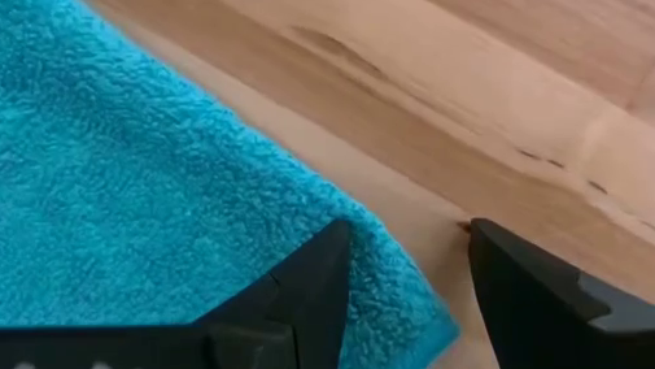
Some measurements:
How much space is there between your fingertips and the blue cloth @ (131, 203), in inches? Roughly 3.0 in.
